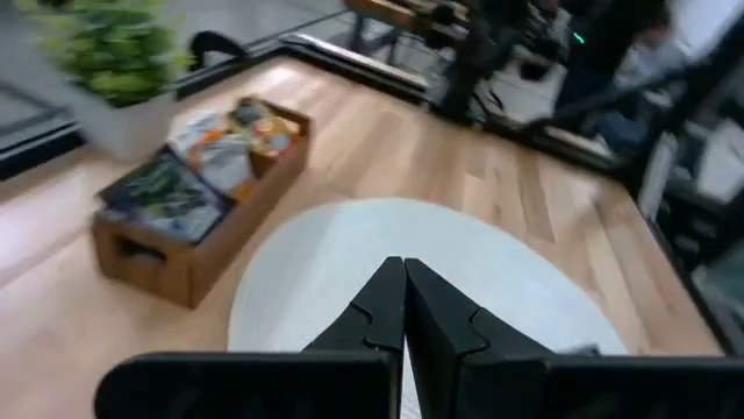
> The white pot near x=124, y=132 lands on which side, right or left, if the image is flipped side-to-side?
right
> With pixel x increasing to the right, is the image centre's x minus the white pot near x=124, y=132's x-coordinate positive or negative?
positive
